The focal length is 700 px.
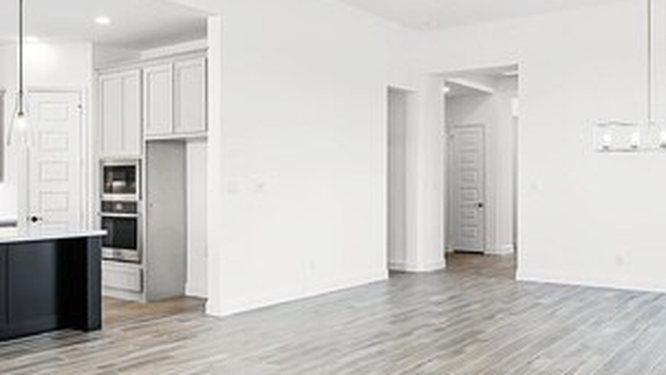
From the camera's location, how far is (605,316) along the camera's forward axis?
6865 millimetres

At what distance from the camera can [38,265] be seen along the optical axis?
5596 mm

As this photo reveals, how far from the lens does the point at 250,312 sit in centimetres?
688

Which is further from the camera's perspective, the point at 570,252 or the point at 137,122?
the point at 570,252

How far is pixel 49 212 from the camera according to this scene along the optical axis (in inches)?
328

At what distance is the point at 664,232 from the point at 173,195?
568 cm

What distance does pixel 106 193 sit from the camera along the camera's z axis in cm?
794

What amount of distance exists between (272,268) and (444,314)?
73.2 inches

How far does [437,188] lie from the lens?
1055 centimetres

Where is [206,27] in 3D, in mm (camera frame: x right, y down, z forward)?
(-1393, -1720, 7592)

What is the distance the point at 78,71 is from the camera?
8314 millimetres

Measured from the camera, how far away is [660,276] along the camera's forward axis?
27.8 feet

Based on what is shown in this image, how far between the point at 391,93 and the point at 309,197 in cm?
295

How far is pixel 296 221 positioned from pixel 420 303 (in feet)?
5.28

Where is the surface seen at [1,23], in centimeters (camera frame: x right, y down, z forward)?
(-363, -179, 743)

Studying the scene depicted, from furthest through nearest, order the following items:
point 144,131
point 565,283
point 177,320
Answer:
point 565,283
point 144,131
point 177,320

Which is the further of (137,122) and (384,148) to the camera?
(384,148)

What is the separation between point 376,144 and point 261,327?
3852 mm

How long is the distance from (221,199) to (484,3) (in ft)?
13.8

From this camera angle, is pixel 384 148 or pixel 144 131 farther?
pixel 384 148

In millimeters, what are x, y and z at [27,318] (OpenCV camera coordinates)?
(-2524, 1081, 5486)

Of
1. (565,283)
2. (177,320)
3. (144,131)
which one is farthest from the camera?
(565,283)

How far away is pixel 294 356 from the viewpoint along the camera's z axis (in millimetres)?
5096
